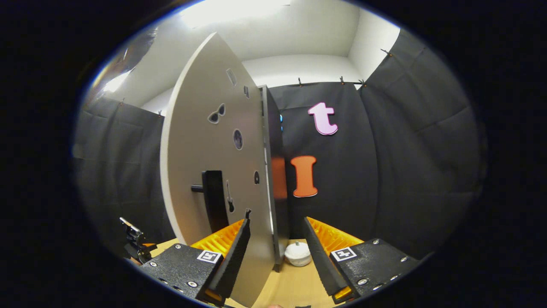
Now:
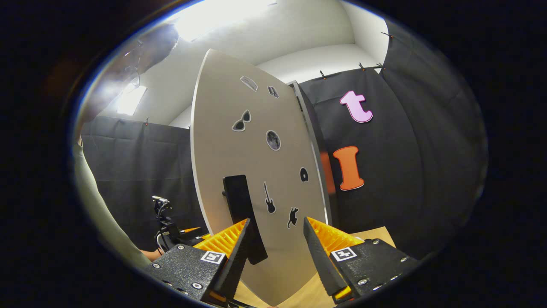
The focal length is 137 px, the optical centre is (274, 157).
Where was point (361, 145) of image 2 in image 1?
[320, 156]
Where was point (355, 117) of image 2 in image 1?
[319, 128]
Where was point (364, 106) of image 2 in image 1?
[331, 119]
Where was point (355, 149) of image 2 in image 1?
[313, 159]
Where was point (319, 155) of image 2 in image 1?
[271, 160]
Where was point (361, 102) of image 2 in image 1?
[329, 115]
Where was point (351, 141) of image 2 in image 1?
[310, 151]
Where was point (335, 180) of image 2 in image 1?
[288, 186]
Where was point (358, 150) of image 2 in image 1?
[315, 160]
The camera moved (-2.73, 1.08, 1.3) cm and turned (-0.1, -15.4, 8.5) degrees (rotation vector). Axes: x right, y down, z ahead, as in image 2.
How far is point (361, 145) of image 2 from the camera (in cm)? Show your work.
In image 1: (320, 156)
Lens distortion: too large to triangulate
Estimated depth ≈ 54.3 cm
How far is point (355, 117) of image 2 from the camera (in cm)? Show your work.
In image 1: (319, 128)
Lens distortion: too large to triangulate
Estimated depth ≈ 55.1 cm
